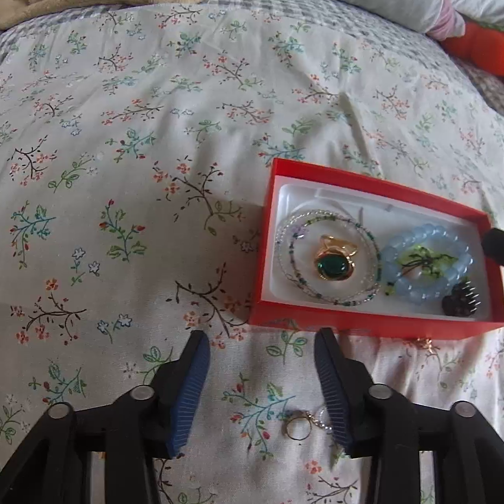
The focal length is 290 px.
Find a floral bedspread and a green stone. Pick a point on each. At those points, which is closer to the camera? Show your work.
Floral bedspread: pixel (111, 159), depth ≈ 21.0 cm
Green stone: pixel (332, 267), depth ≈ 15.9 cm
Depths: 15.9 < 21.0
Closer to the camera: green stone
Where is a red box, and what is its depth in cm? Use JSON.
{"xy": [267, 313], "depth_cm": 15.2}
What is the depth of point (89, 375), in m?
0.147
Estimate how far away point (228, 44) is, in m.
0.299
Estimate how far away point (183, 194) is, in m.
0.210
